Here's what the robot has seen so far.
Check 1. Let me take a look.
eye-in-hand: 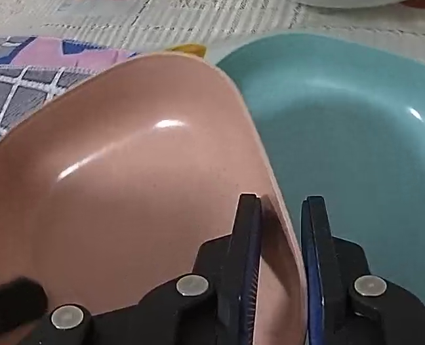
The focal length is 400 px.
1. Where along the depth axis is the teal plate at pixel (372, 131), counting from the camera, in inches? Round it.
~7 in
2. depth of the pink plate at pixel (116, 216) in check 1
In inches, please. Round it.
~6 in
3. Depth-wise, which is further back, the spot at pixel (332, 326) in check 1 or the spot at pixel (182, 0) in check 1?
The spot at pixel (182, 0) in check 1
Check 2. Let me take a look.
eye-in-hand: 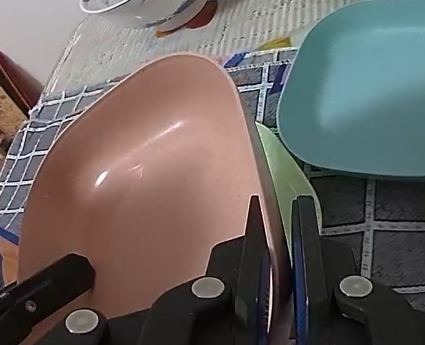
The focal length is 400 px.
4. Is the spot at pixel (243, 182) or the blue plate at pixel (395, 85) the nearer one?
The spot at pixel (243, 182)
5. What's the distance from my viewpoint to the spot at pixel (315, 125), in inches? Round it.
~10 in
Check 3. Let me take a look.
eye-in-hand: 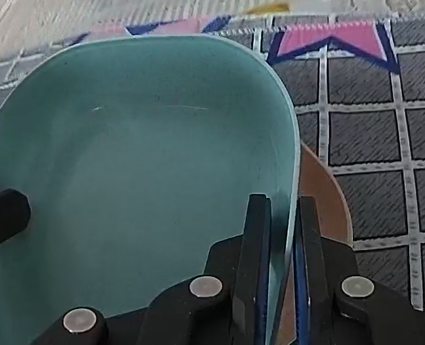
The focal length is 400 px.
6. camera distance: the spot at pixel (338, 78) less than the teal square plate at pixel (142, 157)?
No
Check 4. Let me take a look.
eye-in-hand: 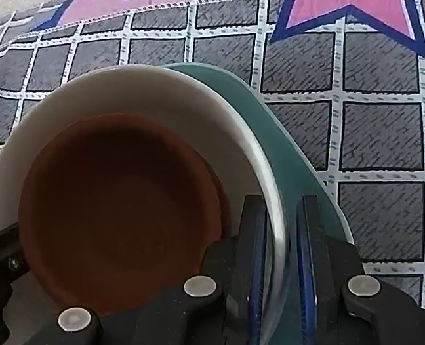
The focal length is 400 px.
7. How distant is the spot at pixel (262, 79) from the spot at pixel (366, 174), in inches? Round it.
~3 in
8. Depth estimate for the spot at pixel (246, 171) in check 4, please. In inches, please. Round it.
~5 in
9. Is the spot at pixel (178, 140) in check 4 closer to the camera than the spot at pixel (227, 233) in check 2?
Yes
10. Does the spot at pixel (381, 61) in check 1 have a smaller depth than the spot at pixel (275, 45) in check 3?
Yes
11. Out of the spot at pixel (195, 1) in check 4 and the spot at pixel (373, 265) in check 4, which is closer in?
The spot at pixel (373, 265) in check 4
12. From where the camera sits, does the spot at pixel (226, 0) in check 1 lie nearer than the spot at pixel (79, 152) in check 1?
No
